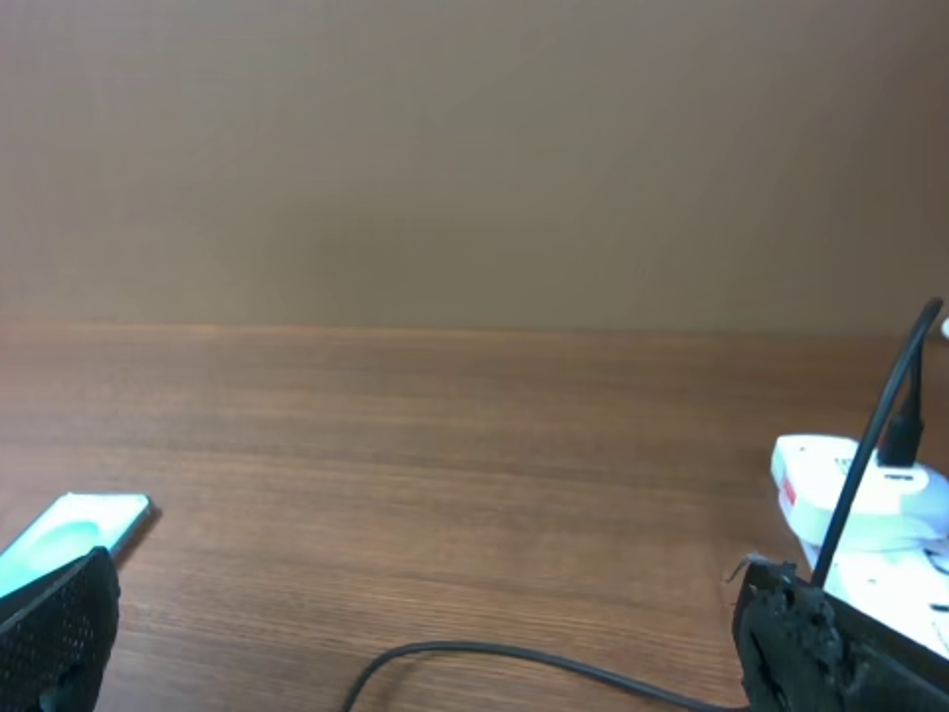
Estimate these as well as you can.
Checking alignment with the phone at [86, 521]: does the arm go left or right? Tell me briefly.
I'm going with left.
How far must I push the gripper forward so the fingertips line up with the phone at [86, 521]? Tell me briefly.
Approximately 24 cm.
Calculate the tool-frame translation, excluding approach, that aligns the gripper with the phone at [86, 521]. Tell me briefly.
It's 21 cm left and 19 cm down.
